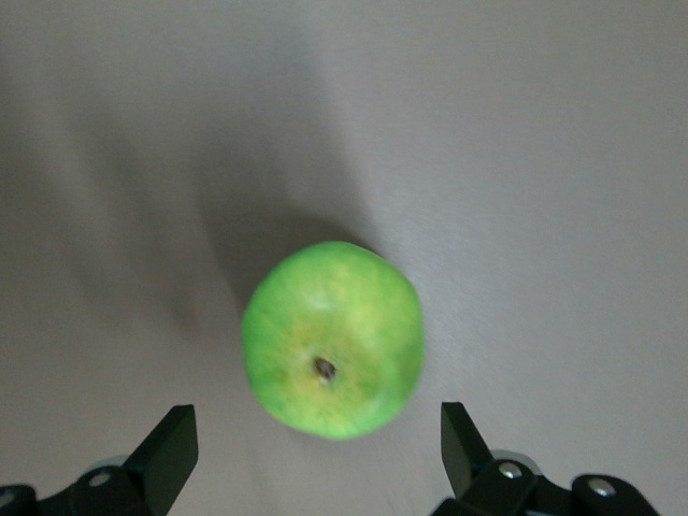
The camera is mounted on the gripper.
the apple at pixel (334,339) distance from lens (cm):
14
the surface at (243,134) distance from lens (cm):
20
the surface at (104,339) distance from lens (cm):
21
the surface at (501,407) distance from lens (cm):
22
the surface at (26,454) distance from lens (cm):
22
